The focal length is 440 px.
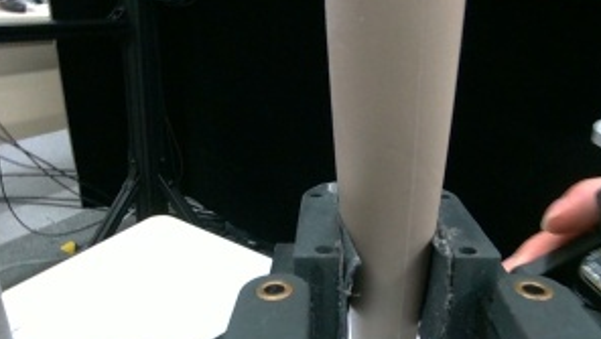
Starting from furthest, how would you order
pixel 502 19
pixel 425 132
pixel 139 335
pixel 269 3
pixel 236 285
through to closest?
pixel 269 3
pixel 502 19
pixel 236 285
pixel 139 335
pixel 425 132

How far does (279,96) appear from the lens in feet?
4.180

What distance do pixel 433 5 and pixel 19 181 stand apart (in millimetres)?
2153

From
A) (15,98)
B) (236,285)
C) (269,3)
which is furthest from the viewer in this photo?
(15,98)

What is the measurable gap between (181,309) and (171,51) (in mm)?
1121

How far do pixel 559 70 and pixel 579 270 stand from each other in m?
0.909

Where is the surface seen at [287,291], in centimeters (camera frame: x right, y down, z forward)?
(-0.2, 2.0, 7.0)

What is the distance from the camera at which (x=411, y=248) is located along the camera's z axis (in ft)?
0.271

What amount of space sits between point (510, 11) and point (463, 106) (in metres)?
0.225

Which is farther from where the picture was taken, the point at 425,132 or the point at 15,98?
the point at 15,98

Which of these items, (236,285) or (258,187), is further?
(258,187)

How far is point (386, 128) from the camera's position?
0.233 ft

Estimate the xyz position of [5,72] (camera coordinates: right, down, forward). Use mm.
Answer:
(-934, -308, 1498)

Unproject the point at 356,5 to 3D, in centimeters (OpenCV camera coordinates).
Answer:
(0.8, -2.4, 6.4)

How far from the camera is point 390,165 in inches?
2.92

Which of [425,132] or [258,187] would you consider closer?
[425,132]

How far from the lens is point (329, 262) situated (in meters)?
0.078

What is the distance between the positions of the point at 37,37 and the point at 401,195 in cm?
129.0

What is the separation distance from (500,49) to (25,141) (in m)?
1.577

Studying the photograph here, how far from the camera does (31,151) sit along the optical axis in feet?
5.585

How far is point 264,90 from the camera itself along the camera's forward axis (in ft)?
4.245

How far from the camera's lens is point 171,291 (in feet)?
1.610

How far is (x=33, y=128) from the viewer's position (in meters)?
1.629
